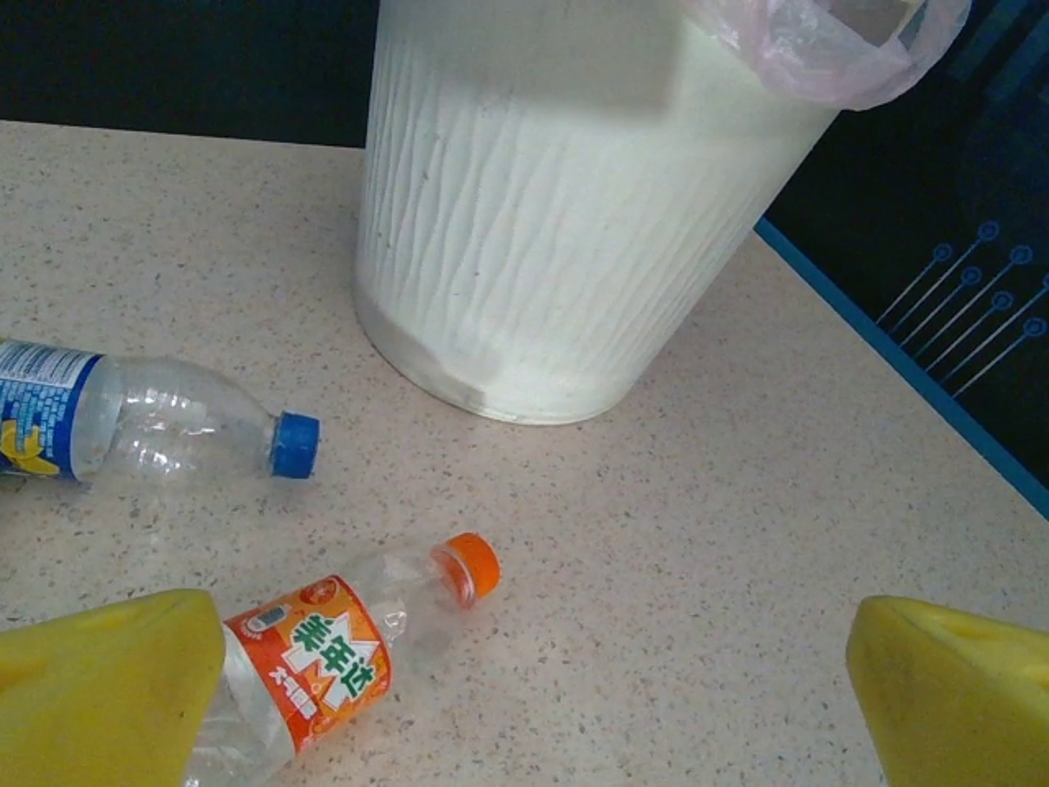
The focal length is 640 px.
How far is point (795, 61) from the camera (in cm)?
21.0
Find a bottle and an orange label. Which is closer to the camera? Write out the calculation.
Bottle: pixel (86, 417), depth ~ 25.9 cm
Orange label: pixel (318, 655), depth ~ 22.1 cm
Compare the depths: 22.1 < 25.9
Closer to the camera: orange label
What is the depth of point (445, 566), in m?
0.276
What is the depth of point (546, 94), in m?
0.255
